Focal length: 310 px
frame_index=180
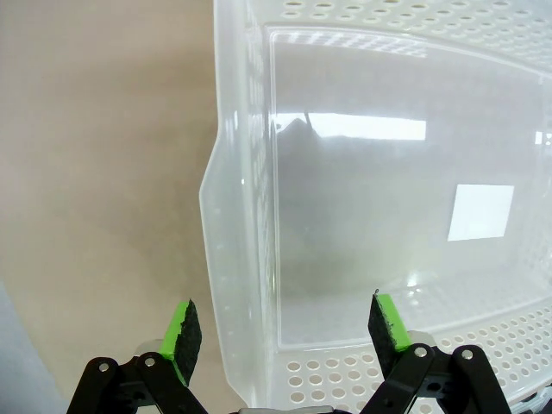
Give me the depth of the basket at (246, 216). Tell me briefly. Around 8.2 centimetres.
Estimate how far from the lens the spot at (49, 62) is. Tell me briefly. It's 12.2 centimetres away.
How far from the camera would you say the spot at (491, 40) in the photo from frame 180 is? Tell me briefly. Roughly 11.4 centimetres from the viewpoint.
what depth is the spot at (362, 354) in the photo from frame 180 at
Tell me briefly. It's roughly 18.4 centimetres from the lens.
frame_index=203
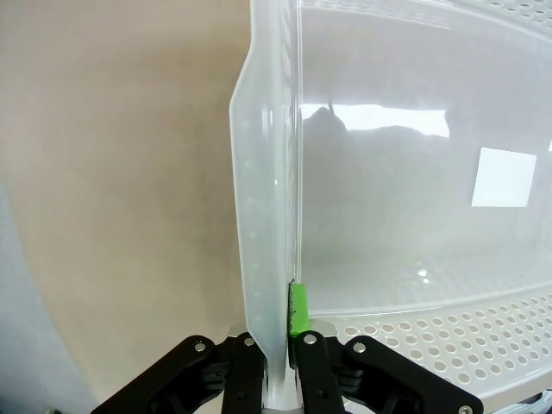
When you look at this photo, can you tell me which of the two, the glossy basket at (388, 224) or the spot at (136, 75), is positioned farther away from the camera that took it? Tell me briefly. The glossy basket at (388, 224), I'd say.
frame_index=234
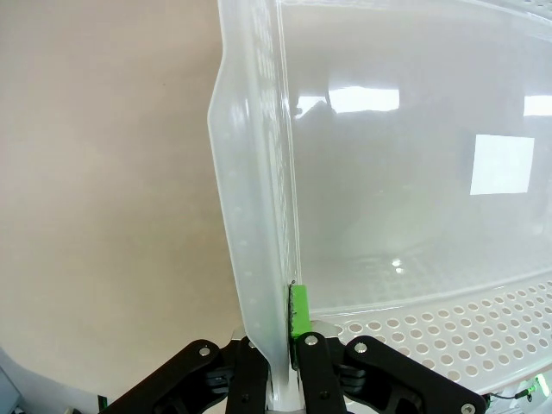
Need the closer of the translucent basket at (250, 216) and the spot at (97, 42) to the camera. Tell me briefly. That's the translucent basket at (250, 216).
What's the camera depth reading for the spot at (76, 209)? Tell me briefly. 19.4 centimetres from the camera.
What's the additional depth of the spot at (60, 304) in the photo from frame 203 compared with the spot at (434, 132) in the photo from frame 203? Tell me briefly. Roughly 3.9 centimetres.
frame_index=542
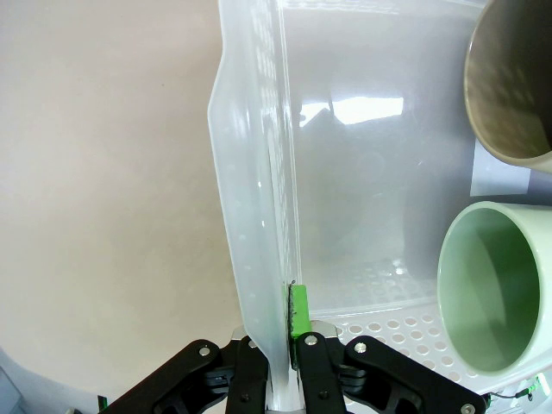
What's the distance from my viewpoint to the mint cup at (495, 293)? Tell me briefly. About 17.7 centimetres from the camera.
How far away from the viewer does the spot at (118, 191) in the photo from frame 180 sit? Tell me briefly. The camera is 14.9 centimetres from the spot at (118, 191) in the photo from frame 180.
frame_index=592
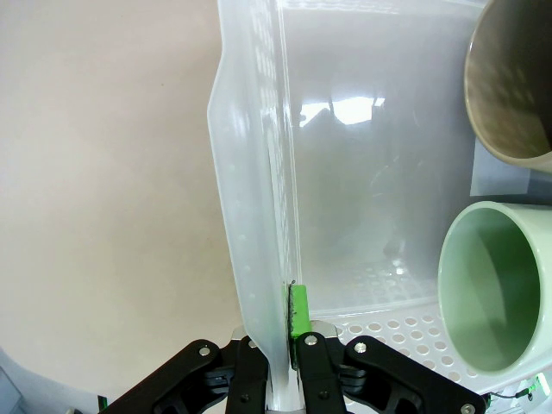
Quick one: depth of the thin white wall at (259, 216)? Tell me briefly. I'd say 8.4 centimetres.
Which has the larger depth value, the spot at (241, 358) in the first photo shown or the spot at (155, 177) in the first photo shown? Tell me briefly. The more distant is the spot at (155, 177) in the first photo shown.
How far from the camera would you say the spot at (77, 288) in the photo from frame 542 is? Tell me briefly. Its depth is about 22.6 centimetres.
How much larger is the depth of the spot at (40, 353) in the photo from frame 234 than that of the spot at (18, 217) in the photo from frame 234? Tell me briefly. About 7.9 centimetres further away.
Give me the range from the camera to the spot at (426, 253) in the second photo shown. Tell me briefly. Its depth is about 18.9 centimetres.
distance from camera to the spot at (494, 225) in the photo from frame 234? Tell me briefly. 18.6 centimetres or so.
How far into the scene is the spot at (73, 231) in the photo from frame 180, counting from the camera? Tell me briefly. 15.6 centimetres from the camera.
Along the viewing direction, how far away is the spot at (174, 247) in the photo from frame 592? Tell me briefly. Approximately 19.8 centimetres.
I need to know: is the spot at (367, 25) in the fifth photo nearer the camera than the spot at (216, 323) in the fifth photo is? yes
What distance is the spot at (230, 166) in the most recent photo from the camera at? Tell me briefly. Close to 7.8 centimetres.
